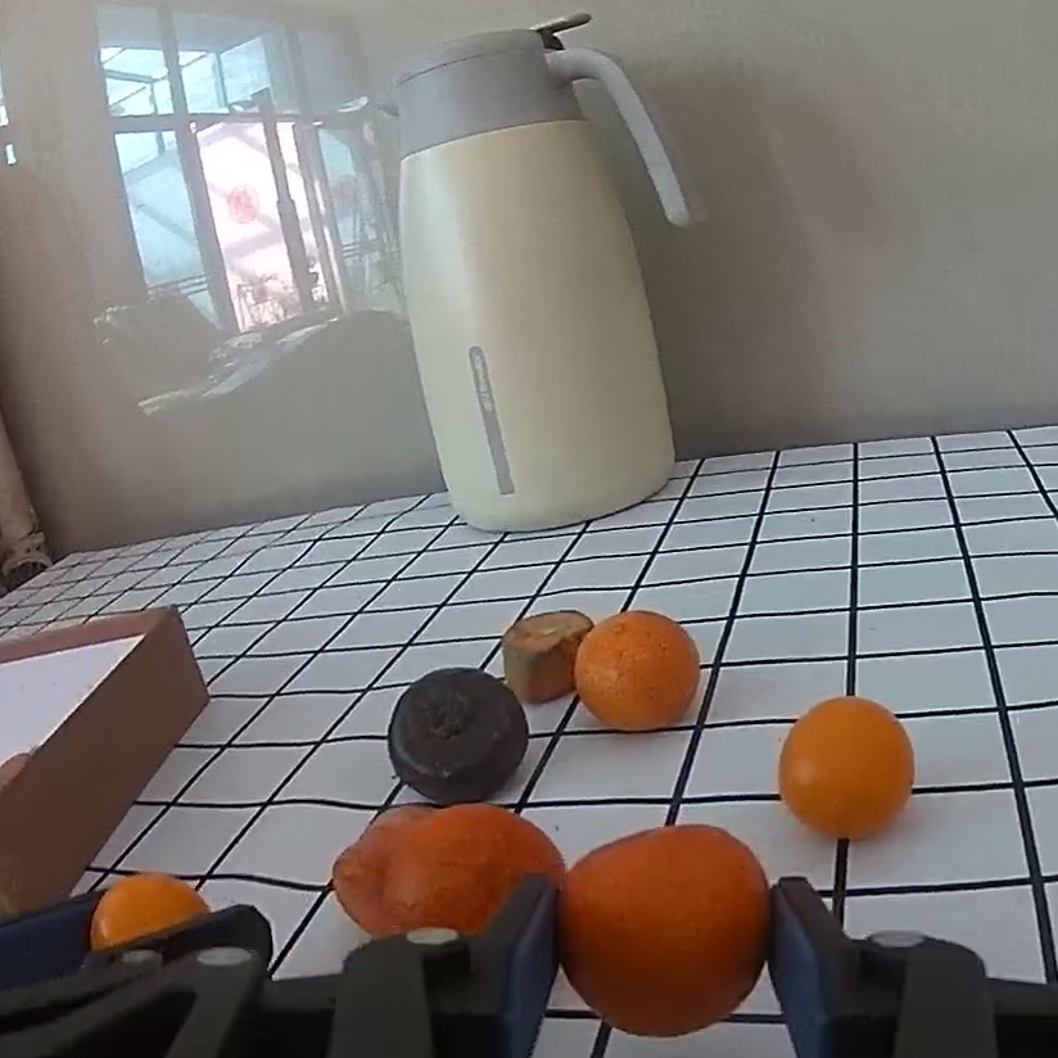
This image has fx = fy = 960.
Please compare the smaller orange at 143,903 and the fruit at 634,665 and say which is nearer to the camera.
The smaller orange

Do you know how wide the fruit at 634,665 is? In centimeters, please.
About 3.9 centimeters

